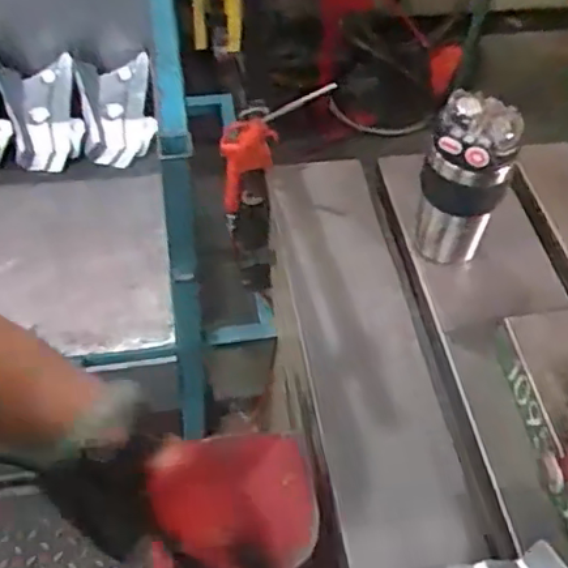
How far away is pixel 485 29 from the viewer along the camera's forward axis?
2551 millimetres

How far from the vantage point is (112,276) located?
116.0 centimetres

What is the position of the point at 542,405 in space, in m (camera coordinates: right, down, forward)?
(0.227, 0.106, 0.638)

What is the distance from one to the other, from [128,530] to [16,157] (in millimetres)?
976

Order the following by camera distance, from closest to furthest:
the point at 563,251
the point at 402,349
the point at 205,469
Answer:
the point at 205,469 → the point at 402,349 → the point at 563,251

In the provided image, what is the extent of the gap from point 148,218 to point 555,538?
820 mm

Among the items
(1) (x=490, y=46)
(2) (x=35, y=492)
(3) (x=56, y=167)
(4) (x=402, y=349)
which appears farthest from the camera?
(1) (x=490, y=46)

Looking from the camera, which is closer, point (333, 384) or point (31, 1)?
point (333, 384)

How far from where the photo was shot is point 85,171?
1.278 m

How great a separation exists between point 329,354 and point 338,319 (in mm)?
37

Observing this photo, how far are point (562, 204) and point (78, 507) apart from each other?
0.618m

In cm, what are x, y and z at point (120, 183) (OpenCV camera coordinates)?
(-28.6, -17.6, 126.9)

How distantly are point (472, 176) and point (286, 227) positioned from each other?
0.667 ft

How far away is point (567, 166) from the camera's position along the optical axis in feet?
2.688

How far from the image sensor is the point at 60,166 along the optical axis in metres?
1.281

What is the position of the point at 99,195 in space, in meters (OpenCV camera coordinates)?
(-0.317, -0.153, 1.252)

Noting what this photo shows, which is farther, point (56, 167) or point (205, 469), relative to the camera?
point (56, 167)

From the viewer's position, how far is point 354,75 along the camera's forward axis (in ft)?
7.735

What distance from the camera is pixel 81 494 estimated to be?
429 millimetres

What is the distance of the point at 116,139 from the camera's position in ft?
4.169

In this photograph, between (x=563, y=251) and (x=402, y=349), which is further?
(x=563, y=251)

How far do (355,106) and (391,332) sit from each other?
5.824 ft

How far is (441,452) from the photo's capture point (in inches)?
25.10
